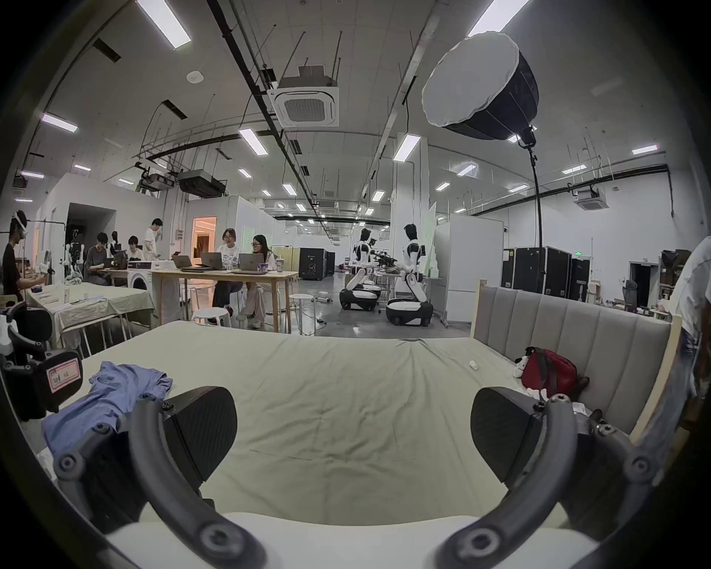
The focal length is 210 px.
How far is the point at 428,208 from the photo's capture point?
229.00 inches

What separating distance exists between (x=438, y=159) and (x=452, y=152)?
62.3 centimetres

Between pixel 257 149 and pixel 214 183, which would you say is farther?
pixel 214 183

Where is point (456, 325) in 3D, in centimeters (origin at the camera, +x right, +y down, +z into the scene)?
(162.5, 65.2, 311.0)

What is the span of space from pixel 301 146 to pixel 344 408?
7943 millimetres

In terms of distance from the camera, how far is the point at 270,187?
788.8 centimetres

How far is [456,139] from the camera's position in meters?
4.979

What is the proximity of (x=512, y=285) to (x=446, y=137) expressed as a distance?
4743 millimetres

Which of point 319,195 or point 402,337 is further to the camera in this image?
point 319,195

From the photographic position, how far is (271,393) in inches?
23.07

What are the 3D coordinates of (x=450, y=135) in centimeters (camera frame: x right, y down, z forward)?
(283.9, -445.2, 486.2)

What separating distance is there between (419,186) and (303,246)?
513.3 cm

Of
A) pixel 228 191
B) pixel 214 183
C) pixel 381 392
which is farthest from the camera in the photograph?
pixel 228 191

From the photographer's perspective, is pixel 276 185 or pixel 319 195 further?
pixel 319 195

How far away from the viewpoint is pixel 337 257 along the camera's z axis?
27.830 feet

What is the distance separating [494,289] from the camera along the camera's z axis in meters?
1.026

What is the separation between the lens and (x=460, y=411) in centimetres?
52.2

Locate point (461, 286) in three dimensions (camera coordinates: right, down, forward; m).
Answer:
(1.665, 0.032, 3.057)

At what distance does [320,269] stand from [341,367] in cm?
762.8

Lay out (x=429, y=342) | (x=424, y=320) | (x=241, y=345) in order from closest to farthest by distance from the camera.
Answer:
(x=241, y=345), (x=429, y=342), (x=424, y=320)

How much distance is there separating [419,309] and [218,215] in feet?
22.762

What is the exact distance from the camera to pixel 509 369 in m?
0.733

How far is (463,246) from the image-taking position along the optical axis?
2.982m
